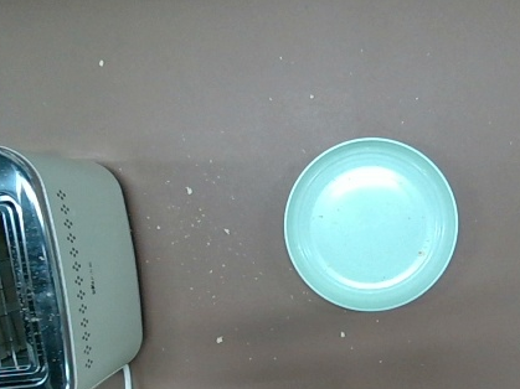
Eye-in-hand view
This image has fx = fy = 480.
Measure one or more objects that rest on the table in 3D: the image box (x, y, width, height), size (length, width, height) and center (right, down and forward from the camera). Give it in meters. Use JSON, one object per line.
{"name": "blue plate", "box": [284, 139, 174, 172], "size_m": [0.194, 0.194, 0.017], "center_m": [0.128, 0.037, 0.551]}

